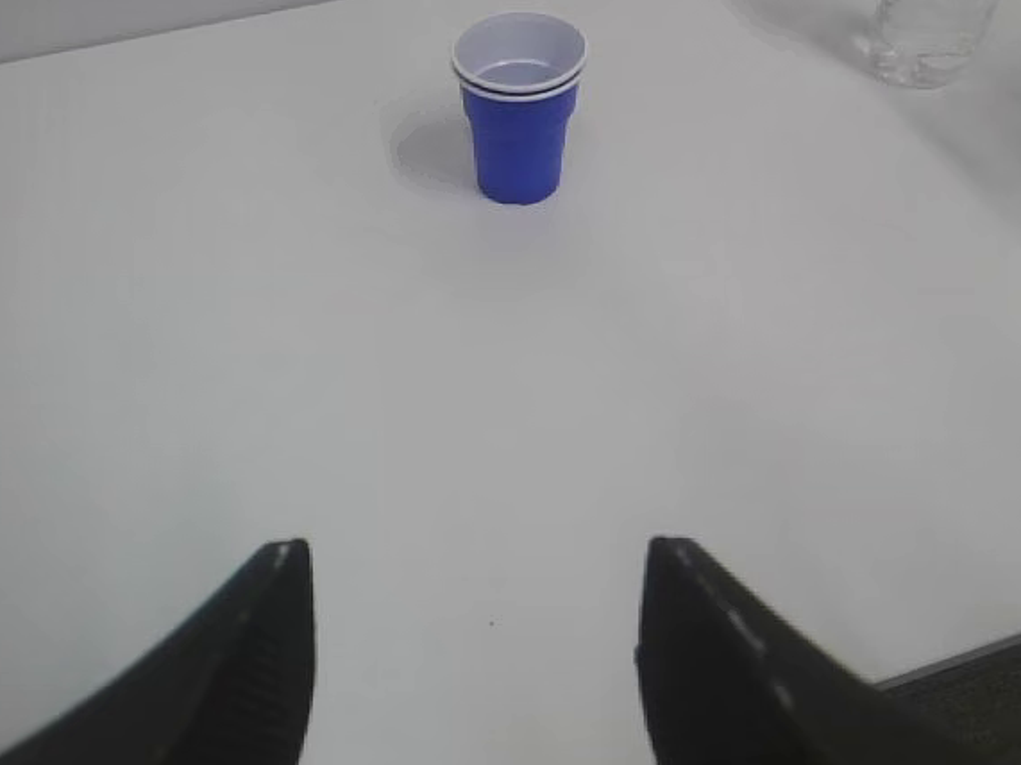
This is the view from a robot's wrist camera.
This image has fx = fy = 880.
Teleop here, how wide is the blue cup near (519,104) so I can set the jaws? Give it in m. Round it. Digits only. 0.06
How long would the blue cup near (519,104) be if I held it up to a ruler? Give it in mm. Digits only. 104
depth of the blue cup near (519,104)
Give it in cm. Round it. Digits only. 45
